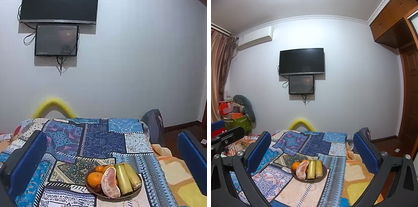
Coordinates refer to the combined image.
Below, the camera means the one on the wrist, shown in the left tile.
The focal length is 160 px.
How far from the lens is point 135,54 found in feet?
5.206

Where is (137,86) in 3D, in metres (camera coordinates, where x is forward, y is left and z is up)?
(1.706, -0.373, 0.185)

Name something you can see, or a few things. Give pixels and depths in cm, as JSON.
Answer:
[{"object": "TV", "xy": [60, 1], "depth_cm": 116.7}, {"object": "peeled citrus fruit", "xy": [110, 183], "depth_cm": 43.0}, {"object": "brown bowl", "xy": [133, 193], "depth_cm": 42.5}]

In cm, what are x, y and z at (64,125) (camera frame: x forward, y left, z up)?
(81.4, 20.3, -11.9)

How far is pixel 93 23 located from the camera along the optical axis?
4.332 feet

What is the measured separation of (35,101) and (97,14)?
104.5 cm

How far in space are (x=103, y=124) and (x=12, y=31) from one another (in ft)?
3.957

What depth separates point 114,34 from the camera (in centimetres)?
146.6

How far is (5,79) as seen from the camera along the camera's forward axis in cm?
130.7

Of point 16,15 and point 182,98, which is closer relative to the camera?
point 16,15

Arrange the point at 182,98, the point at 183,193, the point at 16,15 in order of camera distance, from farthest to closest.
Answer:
the point at 182,98 > the point at 16,15 > the point at 183,193

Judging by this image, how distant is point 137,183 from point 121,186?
0.051 m

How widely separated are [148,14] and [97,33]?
631mm

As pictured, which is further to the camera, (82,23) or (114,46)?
(114,46)

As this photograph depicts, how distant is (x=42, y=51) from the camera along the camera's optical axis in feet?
4.151

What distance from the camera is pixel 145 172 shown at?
54.7 centimetres

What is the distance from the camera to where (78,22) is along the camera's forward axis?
1.276m

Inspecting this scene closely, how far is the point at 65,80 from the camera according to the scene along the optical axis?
1.483m
